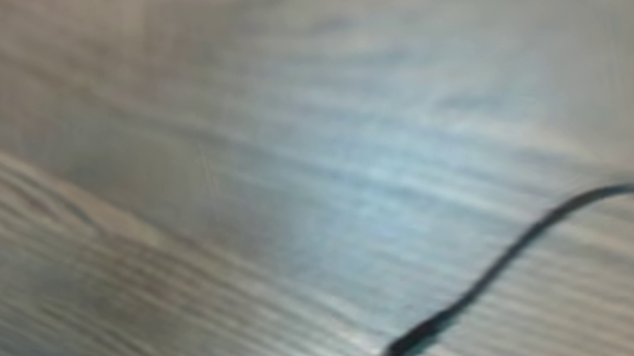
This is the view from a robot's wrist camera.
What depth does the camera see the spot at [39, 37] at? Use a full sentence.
The camera's distance to the spot at [39, 37] comes out to 30.5 centimeters.
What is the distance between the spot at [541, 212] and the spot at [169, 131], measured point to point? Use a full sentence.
A string stretched from the spot at [541, 212] to the spot at [169, 131] would measure 18.1 centimeters.
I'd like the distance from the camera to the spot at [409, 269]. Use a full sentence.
Seen from the camera, the spot at [409, 269] lies at a depth of 32.7 centimeters.
